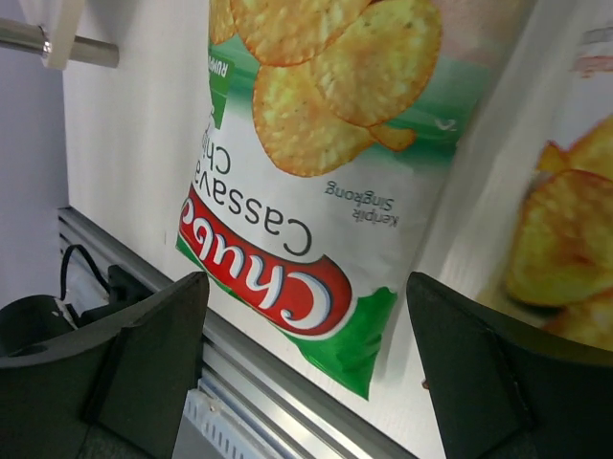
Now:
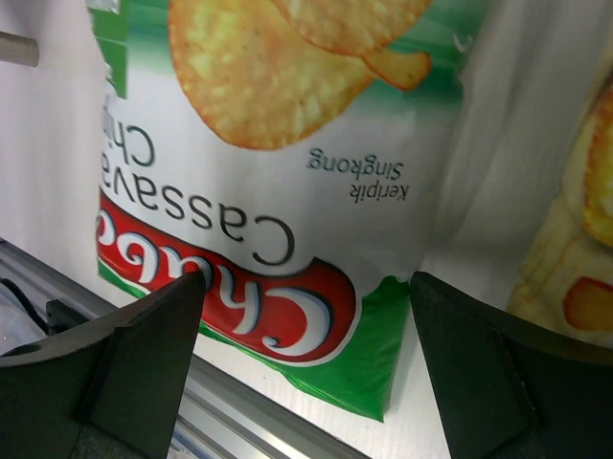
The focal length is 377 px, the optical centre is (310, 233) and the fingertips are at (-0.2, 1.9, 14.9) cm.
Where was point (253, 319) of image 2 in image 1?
[276, 295]
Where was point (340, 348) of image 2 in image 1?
[336, 330]
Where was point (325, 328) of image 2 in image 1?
[325, 310]
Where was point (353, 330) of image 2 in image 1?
[348, 319]
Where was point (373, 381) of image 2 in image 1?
[358, 363]
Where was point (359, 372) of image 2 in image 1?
[348, 353]
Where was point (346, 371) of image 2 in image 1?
[338, 350]
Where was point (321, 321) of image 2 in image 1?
[323, 304]
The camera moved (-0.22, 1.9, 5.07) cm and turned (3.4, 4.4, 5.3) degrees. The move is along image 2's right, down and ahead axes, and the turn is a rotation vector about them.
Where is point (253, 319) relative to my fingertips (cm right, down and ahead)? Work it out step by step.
In image 1: (276, 295)
Lens distortion: too large to triangulate
Depth by eye: about 14.0 cm
Right of the camera = (x - centre x) * depth / focal length = (253 - 310) * 14.0 / 377 = -2.1 cm
Down from the camera = (y - centre y) * depth / focal length = (319 - 233) * 14.0 / 377 = 3.2 cm
Offset = (right, down, depth) - fingertips = (-2.1, 3.2, 14.0) - (-0.2, 1.9, 14.9) = (-1.9, 1.3, -0.9) cm
Between the fingers? yes
